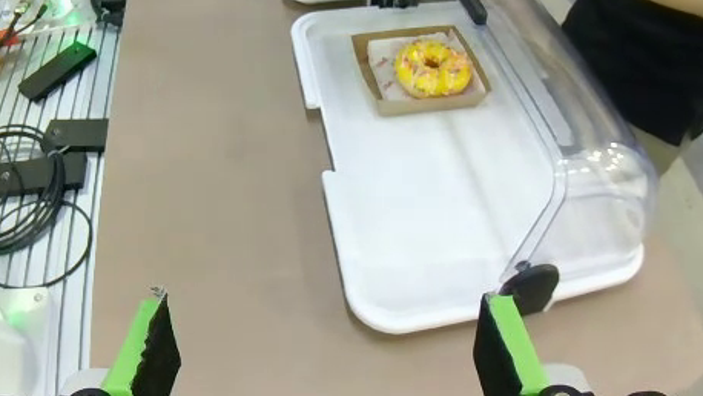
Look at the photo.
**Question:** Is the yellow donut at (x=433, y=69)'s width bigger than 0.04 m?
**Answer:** yes

